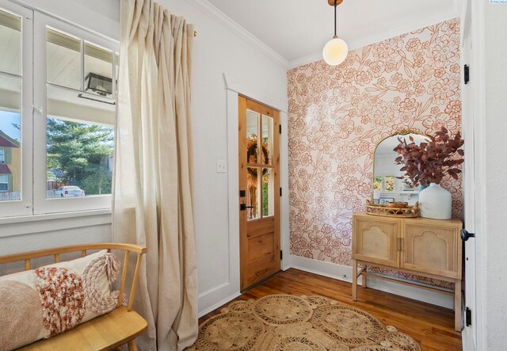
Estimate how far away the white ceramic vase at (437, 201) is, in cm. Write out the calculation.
Edges: (434, 182), (434, 219)
True size ≈ 31.1 cm
Size in pixels = 219 − 182 = 37 px
Focal length ≈ 250 px
Distance from the camera = focal length × true size ÷ size in pixels = 250 × 31.1 ÷ 37 = 210.1 cm
